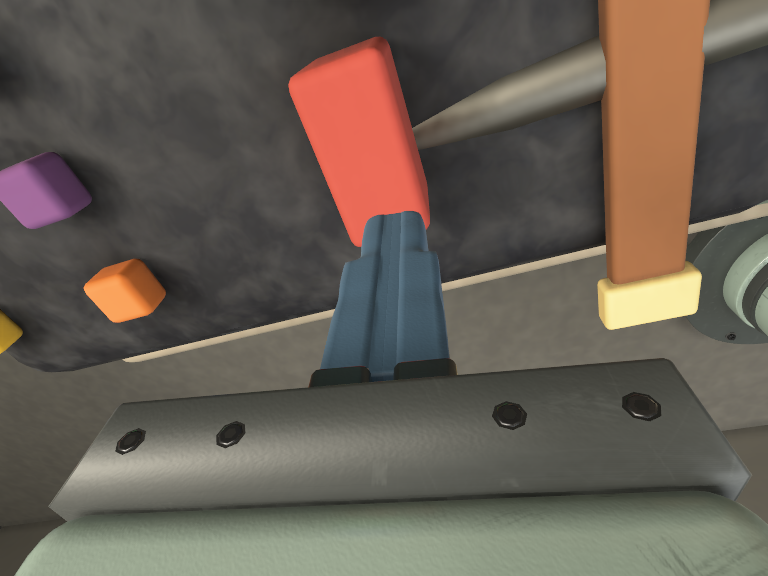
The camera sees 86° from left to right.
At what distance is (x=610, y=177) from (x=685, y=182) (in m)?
0.055

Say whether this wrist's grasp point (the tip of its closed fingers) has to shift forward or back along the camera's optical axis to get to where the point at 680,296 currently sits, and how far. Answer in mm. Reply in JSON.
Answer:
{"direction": "forward", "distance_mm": 215}

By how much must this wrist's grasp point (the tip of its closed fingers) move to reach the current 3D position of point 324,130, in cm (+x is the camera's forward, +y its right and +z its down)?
(9.8, -4.2, -8.1)

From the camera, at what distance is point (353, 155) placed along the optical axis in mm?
259

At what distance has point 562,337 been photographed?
1.203m

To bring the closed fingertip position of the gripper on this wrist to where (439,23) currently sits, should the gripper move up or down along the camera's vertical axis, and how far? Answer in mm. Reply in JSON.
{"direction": "up", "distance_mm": 166}

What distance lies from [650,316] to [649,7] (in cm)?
25.2

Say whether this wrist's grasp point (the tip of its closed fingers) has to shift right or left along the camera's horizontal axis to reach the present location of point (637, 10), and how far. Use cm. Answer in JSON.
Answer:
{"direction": "right", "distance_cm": 15.2}

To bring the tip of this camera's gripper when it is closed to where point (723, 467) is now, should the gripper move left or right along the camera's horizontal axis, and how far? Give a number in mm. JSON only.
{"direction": "right", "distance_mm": 35}

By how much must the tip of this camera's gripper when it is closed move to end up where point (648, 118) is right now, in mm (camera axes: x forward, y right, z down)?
(138, 181, -104)

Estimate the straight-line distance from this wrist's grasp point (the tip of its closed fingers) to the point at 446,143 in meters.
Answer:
0.208

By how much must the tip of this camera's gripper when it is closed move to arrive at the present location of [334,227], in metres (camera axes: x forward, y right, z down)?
(0.227, -0.051, -0.040)

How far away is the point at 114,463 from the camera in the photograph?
0.065m

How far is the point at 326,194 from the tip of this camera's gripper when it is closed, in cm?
22.6

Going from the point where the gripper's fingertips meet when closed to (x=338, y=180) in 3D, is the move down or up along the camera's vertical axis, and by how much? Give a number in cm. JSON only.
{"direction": "up", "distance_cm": 5.5}

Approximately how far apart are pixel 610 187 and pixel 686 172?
0.052 m

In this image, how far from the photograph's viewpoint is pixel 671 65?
271 mm

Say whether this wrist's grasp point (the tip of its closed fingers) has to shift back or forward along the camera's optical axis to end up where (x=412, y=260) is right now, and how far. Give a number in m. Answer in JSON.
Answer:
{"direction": "back", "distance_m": 0.038}

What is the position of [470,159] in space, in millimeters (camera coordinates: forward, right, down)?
(336, 71, -105)

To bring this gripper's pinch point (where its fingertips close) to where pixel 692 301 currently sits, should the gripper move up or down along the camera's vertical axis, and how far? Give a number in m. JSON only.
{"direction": "down", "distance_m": 0.027}
